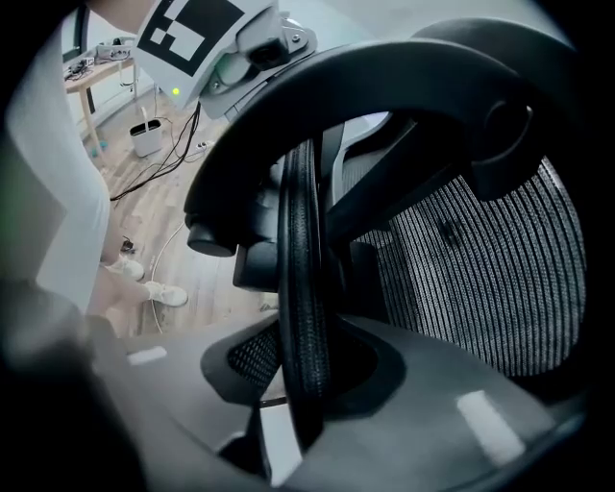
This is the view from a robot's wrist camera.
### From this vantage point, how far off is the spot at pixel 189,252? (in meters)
0.758 meters.

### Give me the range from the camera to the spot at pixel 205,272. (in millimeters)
772 millimeters.

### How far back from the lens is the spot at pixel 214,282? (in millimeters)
783 millimeters.

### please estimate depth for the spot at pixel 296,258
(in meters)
0.082 meters.

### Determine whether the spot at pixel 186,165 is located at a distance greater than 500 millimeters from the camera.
Yes.

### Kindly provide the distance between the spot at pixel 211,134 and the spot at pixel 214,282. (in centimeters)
148.9 centimeters.

